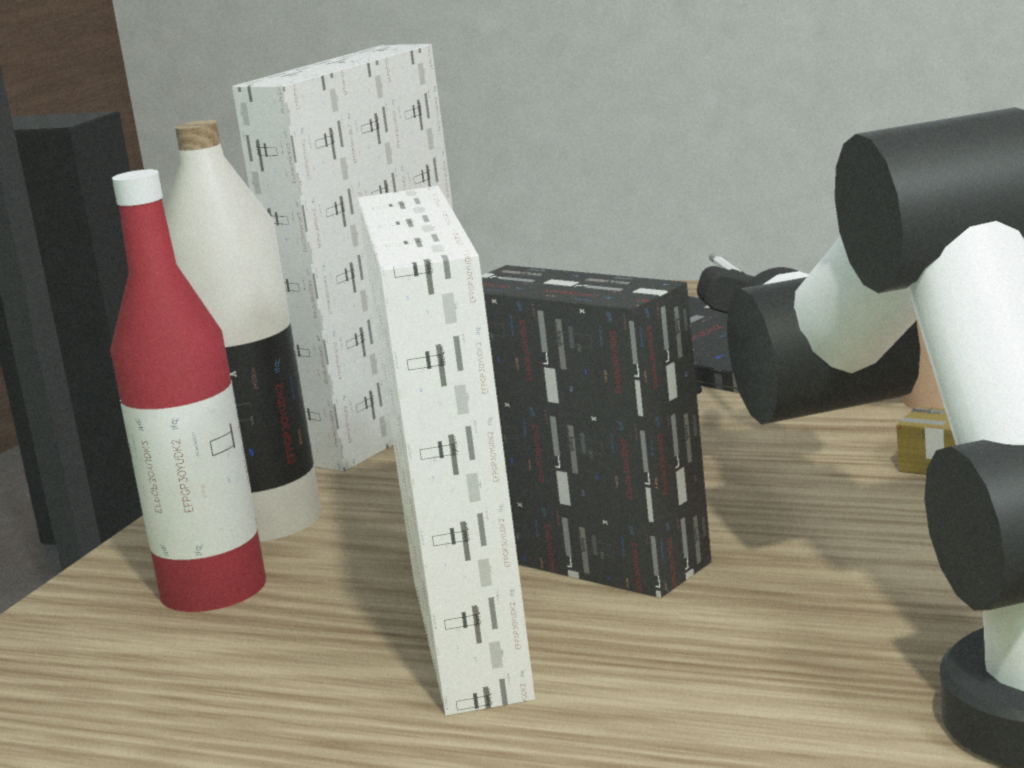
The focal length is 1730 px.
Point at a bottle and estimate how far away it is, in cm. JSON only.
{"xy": [181, 419], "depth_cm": 115.3}
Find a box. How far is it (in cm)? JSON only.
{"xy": [310, 198], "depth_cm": 135.9}
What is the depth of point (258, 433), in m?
1.279
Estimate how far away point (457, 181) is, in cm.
417.8
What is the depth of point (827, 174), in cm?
377.2
